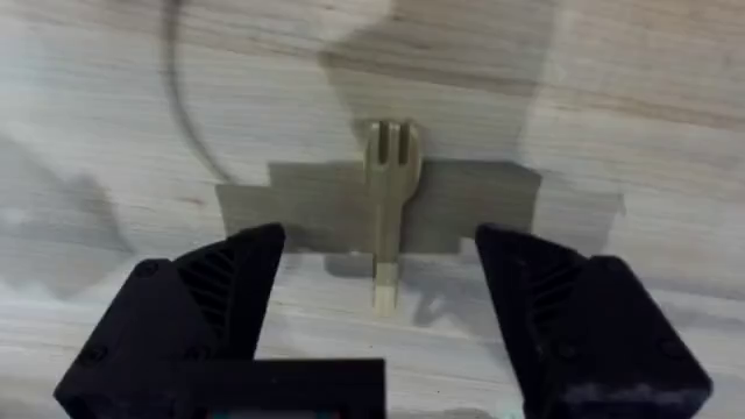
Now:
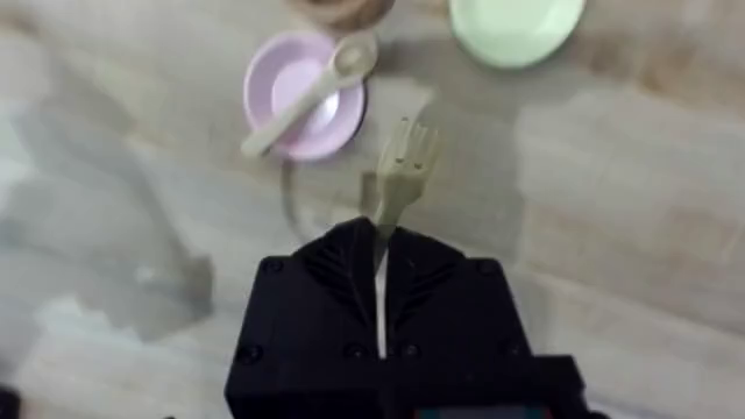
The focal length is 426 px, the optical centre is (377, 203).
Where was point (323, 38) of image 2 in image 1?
out of view
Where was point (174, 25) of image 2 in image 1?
out of view
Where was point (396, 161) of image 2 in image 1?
moved
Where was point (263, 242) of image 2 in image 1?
[162, 144]
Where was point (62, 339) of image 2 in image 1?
out of view
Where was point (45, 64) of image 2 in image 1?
out of view
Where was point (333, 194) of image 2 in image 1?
[246, 38]
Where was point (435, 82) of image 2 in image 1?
out of view
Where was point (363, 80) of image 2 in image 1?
out of view
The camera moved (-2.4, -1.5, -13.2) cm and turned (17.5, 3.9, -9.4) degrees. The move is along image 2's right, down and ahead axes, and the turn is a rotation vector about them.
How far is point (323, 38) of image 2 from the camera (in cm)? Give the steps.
In image 1: out of view, so can't triangulate
Estimated depth ≈ 26.8 cm
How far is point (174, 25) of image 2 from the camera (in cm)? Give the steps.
In image 1: out of view, so can't triangulate
Estimated depth ≈ 28.1 cm
